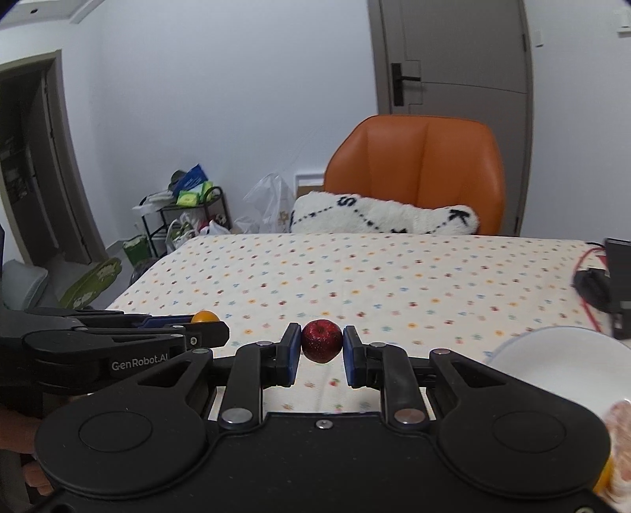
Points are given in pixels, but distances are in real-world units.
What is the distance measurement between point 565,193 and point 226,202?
77.10 inches

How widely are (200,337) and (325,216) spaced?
0.572m

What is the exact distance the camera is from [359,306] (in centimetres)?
30.6

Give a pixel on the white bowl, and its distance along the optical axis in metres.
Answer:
(552, 355), 0.177 metres

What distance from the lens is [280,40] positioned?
1.277 metres

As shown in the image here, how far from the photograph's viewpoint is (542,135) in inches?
43.96

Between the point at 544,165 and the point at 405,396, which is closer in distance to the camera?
the point at 405,396

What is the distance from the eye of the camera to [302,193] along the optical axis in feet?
5.409

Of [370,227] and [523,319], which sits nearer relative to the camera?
[523,319]

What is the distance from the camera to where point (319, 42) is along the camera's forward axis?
1255 mm

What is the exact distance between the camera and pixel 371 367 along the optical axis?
0.312ft

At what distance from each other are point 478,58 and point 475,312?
4.998 feet

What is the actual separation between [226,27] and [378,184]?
1466mm

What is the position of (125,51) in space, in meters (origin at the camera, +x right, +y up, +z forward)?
(-1.480, 1.556, 1.371)

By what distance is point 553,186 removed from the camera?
107.8 cm

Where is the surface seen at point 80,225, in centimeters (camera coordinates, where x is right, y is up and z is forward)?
(-223.9, 33.0, 199.1)

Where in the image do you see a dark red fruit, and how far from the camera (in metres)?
(321, 341), 0.130 metres

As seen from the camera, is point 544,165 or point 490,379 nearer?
point 490,379

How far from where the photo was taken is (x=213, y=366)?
8.6cm
